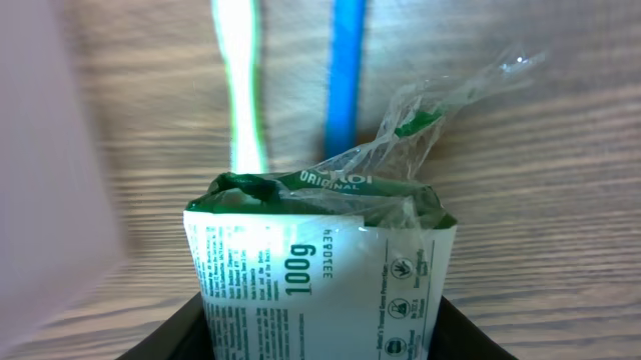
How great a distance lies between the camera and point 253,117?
14.2 cm

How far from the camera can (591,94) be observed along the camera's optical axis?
0.118m

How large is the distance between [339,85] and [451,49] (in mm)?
45

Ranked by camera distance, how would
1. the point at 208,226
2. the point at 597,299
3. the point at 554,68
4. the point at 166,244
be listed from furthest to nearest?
the point at 166,244
the point at 597,299
the point at 554,68
the point at 208,226

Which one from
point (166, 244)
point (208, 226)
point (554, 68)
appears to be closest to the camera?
point (208, 226)

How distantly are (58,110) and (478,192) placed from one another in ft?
0.631

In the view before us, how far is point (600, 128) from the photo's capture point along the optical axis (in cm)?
12.0

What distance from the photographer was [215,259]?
62mm

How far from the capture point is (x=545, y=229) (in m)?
0.134

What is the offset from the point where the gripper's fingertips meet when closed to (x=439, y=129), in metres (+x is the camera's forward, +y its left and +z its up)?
(0.036, -0.049, 0.055)

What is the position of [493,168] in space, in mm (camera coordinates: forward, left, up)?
(131, -71, 4)

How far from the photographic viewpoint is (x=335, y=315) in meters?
0.064

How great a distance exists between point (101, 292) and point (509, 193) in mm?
227

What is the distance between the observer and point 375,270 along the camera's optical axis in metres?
0.061

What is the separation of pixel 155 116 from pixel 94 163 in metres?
0.043

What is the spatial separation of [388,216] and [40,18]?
6.76 inches

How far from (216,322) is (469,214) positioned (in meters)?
0.113

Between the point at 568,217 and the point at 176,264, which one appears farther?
the point at 176,264

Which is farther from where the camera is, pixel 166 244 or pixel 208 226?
pixel 166 244

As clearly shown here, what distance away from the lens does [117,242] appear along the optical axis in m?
0.177

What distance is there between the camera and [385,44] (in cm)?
12.6

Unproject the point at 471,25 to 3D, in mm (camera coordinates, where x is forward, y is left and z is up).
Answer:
(119, -57, 57)

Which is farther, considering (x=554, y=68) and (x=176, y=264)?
(x=176, y=264)

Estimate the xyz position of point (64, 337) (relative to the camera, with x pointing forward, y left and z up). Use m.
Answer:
(0.212, 0.166, -0.105)

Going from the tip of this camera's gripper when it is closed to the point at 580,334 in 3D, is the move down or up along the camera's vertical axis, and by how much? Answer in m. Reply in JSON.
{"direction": "down", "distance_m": 0.035}

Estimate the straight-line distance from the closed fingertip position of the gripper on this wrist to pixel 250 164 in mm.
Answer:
73

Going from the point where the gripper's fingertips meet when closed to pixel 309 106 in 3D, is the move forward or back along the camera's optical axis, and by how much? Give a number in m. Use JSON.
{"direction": "forward", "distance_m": 0.044}
